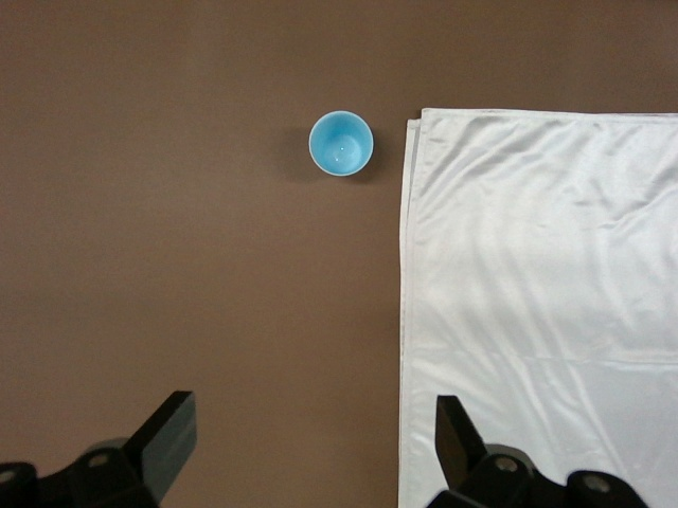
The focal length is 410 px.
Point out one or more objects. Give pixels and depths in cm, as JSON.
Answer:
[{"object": "cloth", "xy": [540, 297], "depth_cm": 58.3}, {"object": "cup", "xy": [341, 145], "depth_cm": 56.5}]

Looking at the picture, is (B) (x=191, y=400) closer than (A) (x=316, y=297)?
Yes

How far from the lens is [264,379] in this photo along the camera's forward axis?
1.986 feet

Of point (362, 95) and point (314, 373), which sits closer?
point (362, 95)

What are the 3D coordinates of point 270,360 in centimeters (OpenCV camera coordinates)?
(-10.5, 14.9, 60.2)

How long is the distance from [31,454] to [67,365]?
0.153m

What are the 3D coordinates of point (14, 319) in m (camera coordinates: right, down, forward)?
(-0.488, 0.090, 0.605)

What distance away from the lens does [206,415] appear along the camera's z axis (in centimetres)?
61.2

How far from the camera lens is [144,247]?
0.591 meters

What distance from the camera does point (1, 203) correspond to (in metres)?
0.589

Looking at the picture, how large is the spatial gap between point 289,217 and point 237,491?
1.394 ft

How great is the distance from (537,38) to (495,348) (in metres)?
0.432

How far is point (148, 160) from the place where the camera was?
22.83 inches

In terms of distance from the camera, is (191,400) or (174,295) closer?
(191,400)

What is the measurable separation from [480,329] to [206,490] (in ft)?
1.576

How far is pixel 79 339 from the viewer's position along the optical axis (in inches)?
23.85

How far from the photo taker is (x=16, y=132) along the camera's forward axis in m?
0.580

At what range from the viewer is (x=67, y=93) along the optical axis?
574 mm
